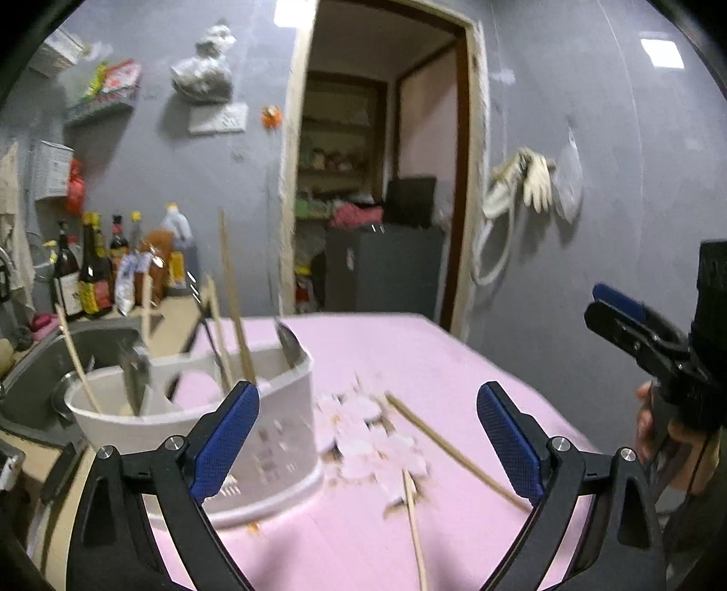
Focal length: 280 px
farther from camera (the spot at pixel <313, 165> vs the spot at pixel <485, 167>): spot at pixel <313, 165>
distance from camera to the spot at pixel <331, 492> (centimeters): 20
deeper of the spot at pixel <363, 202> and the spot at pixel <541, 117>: spot at pixel <363, 202>
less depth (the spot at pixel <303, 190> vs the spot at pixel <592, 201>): spot at pixel <592, 201>
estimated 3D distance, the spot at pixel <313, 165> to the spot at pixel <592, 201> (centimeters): 179
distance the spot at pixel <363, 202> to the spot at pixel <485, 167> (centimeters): 116
